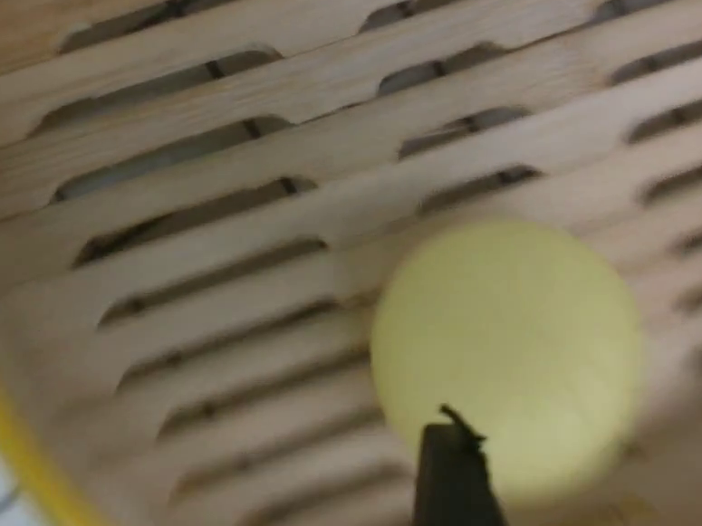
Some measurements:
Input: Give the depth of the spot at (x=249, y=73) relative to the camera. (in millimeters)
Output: 169 mm
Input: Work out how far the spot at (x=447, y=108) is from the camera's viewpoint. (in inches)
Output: 7 in
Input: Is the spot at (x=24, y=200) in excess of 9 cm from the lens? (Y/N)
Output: Y
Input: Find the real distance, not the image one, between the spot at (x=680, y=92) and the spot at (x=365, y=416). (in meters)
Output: 0.10 m
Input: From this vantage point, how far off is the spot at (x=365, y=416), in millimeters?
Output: 175 mm
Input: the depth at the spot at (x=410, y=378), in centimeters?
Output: 15 cm
